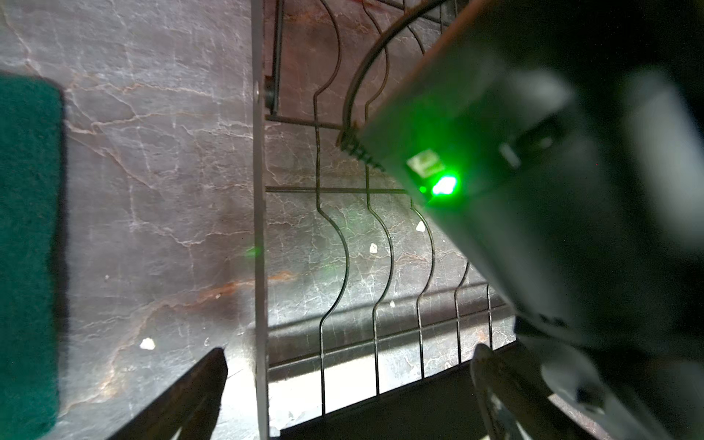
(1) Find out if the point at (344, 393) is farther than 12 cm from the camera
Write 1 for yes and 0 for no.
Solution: 1
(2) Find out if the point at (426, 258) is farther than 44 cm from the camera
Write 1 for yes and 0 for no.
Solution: 0
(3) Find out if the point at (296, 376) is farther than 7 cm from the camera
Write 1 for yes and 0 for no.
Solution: 1
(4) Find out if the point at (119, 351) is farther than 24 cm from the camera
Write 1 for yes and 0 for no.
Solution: 0
